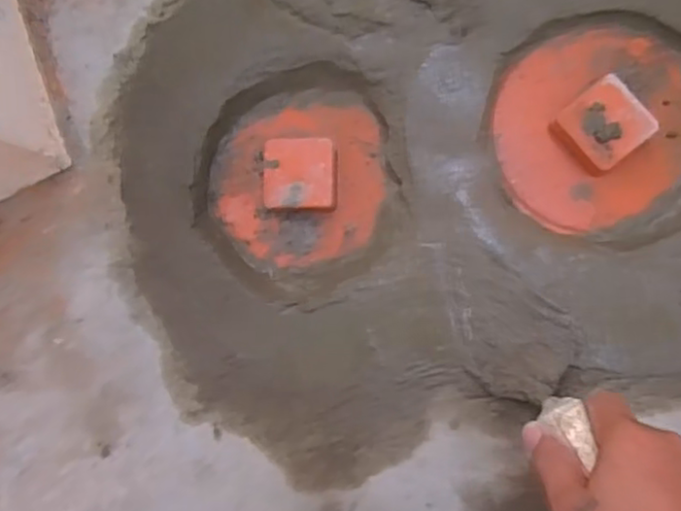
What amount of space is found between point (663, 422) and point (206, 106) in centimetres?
43.3

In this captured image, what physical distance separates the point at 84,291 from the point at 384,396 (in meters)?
0.263

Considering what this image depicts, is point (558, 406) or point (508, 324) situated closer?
point (558, 406)

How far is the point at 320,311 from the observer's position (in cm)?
53.2

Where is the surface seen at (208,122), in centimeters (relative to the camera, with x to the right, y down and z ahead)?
(-11.1, -11.1, 55.2)

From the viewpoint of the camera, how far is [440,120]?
0.530 meters

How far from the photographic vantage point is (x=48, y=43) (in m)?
0.566

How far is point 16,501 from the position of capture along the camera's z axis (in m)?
0.563

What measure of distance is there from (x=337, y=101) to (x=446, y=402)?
25.9cm

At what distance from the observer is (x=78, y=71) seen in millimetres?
566

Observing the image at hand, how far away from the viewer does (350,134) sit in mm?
555

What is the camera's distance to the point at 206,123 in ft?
1.812

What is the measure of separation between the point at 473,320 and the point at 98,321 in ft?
0.996

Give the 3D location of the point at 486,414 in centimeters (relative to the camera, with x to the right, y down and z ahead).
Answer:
(11.0, 11.9, 51.4)

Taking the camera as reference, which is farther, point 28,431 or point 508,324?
point 28,431

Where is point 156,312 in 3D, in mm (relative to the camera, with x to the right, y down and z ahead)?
(-151, 46, 548)

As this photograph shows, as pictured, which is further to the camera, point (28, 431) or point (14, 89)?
point (28, 431)

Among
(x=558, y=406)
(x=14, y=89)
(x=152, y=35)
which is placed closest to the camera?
(x=558, y=406)

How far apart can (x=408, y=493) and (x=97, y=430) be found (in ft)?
0.823

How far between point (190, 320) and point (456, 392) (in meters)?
0.216

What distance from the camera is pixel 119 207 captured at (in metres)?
0.556

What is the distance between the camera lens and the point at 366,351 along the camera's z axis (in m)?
0.529

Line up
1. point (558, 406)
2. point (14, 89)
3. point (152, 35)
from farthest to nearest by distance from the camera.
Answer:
point (152, 35) > point (14, 89) > point (558, 406)
